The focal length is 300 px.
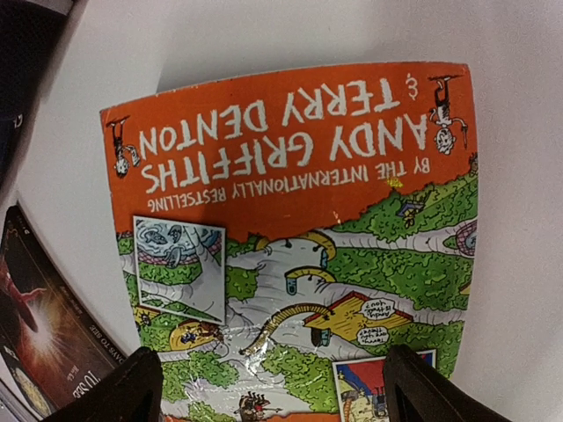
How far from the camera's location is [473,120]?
7.4cm

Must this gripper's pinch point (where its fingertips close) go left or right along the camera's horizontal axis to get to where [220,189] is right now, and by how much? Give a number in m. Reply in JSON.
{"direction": "left", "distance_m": 0.020}

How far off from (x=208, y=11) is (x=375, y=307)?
137 millimetres

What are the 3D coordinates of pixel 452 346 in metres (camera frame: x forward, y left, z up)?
(0.088, -0.063, -0.048)

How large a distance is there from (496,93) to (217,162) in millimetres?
107

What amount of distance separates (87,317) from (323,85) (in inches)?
7.79

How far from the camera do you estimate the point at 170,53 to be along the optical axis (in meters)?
0.121

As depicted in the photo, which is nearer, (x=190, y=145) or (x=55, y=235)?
(x=190, y=145)

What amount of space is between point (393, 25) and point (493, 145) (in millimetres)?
59

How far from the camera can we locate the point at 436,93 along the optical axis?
75mm

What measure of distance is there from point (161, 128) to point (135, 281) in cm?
6.2

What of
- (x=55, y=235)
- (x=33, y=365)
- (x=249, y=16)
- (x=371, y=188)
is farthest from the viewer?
(x=33, y=365)

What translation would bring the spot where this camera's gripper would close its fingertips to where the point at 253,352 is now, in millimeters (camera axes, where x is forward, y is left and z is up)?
(12, 10, -2)

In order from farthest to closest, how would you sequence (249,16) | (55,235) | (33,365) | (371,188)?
(33,365), (55,235), (249,16), (371,188)

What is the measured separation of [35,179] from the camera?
6.53 inches

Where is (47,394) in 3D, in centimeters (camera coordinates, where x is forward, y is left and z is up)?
(20.4, 22.7, -18.2)

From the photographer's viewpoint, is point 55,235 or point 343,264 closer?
point 343,264

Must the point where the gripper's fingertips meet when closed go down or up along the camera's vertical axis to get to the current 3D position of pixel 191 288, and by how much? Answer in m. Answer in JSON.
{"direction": "up", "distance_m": 0.023}

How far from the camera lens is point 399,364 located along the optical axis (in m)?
0.086

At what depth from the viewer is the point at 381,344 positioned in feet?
0.307

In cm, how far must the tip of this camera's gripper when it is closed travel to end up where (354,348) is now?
2.6

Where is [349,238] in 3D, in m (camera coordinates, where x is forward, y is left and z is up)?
(0.090, -0.022, -0.008)

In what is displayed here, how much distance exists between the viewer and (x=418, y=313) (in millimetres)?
89

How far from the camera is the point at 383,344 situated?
0.307ft

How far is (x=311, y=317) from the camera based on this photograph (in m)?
0.097

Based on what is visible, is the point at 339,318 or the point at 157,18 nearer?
the point at 339,318

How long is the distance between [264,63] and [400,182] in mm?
71
